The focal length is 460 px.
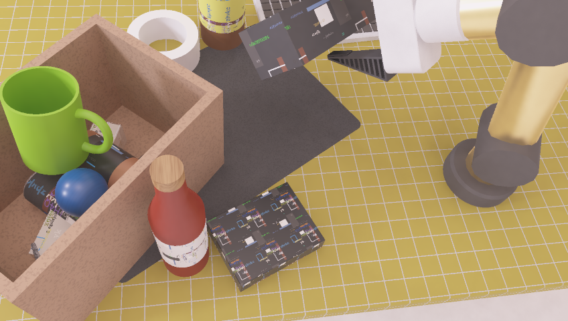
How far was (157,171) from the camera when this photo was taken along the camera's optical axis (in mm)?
415

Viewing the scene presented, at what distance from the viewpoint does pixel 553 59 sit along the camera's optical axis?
16.48 inches

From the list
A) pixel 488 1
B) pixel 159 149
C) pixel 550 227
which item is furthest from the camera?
pixel 550 227

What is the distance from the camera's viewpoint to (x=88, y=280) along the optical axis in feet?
1.68

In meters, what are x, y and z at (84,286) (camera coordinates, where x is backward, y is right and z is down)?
(-0.511, -0.219, 0.139)

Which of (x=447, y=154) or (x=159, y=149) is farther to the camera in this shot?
(x=447, y=154)

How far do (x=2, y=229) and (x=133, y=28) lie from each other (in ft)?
1.17

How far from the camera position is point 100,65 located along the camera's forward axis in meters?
0.63

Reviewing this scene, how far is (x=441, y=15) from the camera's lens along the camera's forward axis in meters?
0.46

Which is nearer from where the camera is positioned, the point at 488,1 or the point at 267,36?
the point at 488,1

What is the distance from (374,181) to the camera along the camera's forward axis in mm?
703

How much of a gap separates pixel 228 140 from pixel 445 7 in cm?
37.4

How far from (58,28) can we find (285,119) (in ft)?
1.38

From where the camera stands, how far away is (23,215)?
24.26 inches

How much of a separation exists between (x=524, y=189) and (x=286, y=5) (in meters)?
0.51

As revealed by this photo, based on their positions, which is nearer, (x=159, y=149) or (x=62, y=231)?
(x=159, y=149)

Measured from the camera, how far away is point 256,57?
1.826 feet

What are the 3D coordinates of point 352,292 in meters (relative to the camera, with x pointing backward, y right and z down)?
(-0.613, 0.091, 0.174)

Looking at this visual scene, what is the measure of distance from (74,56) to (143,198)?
209 mm

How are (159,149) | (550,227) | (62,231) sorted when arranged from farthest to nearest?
(550,227)
(62,231)
(159,149)

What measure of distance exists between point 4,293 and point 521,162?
593 mm

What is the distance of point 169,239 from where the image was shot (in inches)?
19.16

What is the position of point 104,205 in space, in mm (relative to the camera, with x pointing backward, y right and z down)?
(-458, -177, 45)
